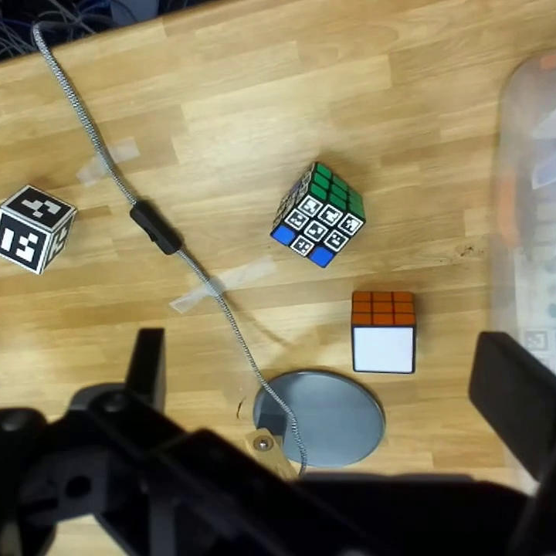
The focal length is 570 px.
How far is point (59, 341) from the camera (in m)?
0.681
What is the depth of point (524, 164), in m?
0.389
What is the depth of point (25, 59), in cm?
50.9
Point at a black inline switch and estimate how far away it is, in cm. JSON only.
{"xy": [144, 213], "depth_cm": 54.4}
